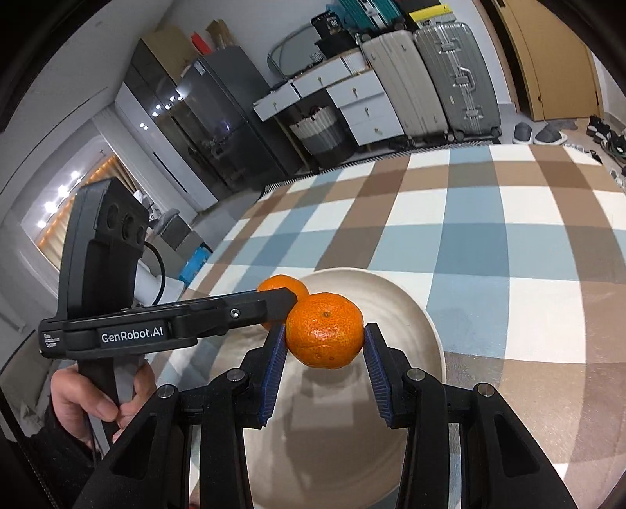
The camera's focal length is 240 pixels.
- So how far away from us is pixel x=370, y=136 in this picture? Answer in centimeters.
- 178.6 cm
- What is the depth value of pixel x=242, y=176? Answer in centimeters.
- 291.9 cm
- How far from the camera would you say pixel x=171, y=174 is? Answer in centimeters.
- 314.9 cm
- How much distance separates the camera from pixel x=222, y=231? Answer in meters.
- 2.603 m
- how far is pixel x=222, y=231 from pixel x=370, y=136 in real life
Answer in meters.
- 1.902 m
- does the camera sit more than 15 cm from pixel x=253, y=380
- No
